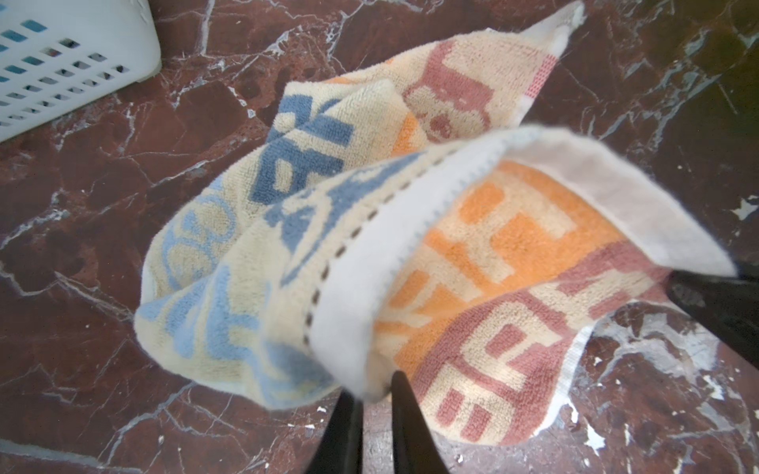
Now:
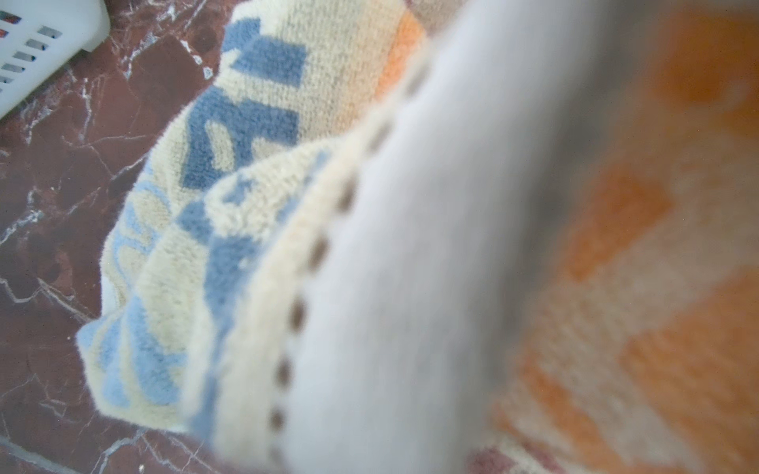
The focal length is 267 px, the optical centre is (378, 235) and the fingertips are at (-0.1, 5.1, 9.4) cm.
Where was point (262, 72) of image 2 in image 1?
[324, 136]
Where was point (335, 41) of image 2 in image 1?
[370, 125]
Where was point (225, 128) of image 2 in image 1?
[291, 164]
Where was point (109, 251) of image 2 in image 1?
[158, 249]
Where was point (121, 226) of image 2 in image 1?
[176, 228]
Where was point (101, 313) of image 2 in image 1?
[138, 301]
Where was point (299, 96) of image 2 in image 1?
[346, 151]
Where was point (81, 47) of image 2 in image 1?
[136, 80]
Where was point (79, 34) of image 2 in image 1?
[140, 71]
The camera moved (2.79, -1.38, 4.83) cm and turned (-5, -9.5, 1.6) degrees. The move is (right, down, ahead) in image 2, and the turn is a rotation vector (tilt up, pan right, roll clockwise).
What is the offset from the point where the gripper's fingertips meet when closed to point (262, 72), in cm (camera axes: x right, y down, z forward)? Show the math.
Same point in image 1: (324, 136)
Lens distortion: small
With the camera's turn undone = (324, 136) rotated by (5, 9.5, -1.6) degrees = (365, 112)
Disparity in x = 365 - 262 = 103 px
Pixels from centre = 365 - 378 = -13 px
Depth = (focal length * move right - pixels from centre * move ahead) / disparity = (267 * 2.79 - (-13) * 4.83) / 103 = (744.93 - (-62.79)) / 103 = 807.72 / 103 = 7.8 cm
Right of the camera ~ -3.4 cm
Down from the camera ~ -4.5 cm
From the fingertips = (right, down, depth) - fingertips = (-3.4, -4.5, 7.8) - (-0.1, 5.1, 9.4) = (-3.3, -9.6, -1.6) cm
Between the fingers? no
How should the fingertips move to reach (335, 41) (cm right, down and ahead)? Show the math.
Same point in image 1: (370, 125)
Lens distortion: small
With the camera's turn undone = (370, 125) rotated by (5, 9.5, -1.6) degrees = (412, 95)
Disparity in x = 412 - 335 = 77 px
Pixels from centre = 412 - 378 = 34 px
Depth = (focal length * move right - pixels from centre * move ahead) / disparity = (267 * 2.79 - 34 * 4.83) / 77 = (744.93 - 164.22) / 77 = 580.71 / 77 = 7.5 cm
Right of the camera ~ -1.2 cm
Down from the camera ~ -5.2 cm
From the fingertips = (right, down, depth) - fingertips = (-1.2, -5.2, 7.5) - (-0.1, 5.1, 9.4) = (-1.1, -10.3, -1.9) cm
Between the fingers? no
